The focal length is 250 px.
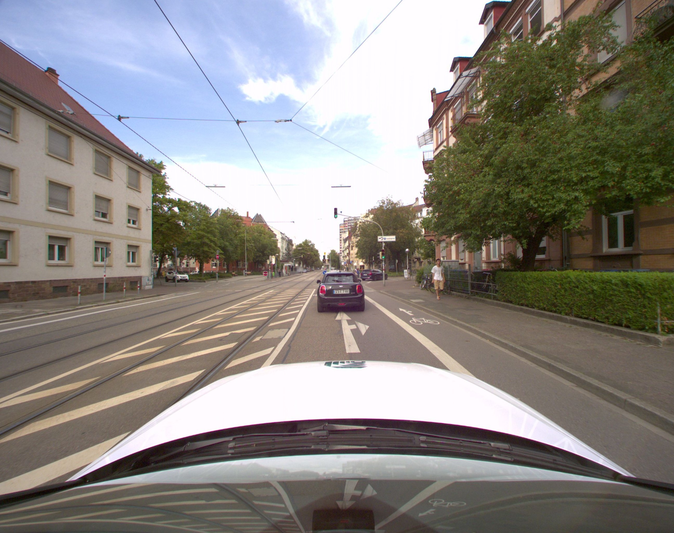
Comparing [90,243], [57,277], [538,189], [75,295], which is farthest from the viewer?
[90,243]

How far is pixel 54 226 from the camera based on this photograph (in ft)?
46.4

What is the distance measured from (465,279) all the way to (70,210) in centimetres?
2249

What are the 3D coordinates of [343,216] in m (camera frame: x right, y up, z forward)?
(0.14, 4.08, 21.60)

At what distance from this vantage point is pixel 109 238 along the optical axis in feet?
57.9

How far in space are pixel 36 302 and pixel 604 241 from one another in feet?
85.7

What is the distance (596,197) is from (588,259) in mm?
6444

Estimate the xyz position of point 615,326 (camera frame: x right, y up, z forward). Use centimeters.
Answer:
(540, -120, 497)

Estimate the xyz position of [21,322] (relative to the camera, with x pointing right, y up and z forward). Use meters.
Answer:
(-11.05, -1.95, 8.70)

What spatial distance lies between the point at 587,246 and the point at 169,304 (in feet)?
61.3

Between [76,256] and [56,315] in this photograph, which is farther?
[76,256]

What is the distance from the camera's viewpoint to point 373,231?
39.5 m

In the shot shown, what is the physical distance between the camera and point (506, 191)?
645 centimetres

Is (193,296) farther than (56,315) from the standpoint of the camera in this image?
Yes

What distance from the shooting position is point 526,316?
7092mm

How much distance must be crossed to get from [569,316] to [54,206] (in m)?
23.7

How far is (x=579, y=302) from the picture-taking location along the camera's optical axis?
18.8ft

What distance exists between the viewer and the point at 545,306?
22.1ft

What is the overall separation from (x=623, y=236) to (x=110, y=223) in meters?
29.5

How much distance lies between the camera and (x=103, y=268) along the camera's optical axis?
1717 cm

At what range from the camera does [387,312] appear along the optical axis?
8708 mm

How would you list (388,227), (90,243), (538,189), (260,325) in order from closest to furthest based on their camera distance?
(538,189) < (260,325) < (90,243) < (388,227)

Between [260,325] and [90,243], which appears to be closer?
[260,325]
